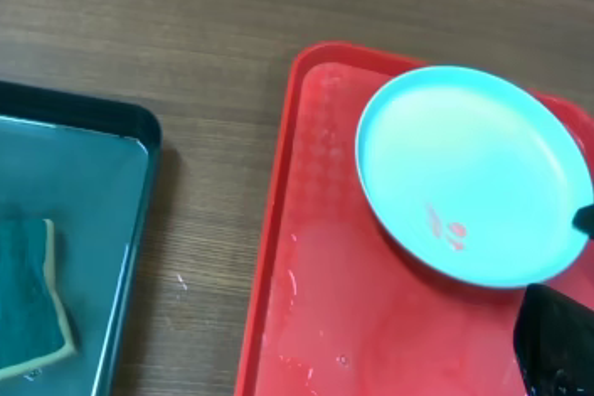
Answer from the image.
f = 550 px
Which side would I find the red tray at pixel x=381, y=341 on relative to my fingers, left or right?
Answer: right
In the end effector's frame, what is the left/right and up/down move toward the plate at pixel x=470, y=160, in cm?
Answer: right: 19.0 centimetres / down: 15.9 centimetres
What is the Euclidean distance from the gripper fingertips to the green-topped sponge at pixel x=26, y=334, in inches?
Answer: 11.0 inches
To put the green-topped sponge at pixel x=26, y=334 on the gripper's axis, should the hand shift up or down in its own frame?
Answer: down
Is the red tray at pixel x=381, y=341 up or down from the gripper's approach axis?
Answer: down
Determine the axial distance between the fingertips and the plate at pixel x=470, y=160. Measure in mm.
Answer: 329 millimetres
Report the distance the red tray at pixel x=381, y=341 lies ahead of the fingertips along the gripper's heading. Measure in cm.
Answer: 20.6 centimetres
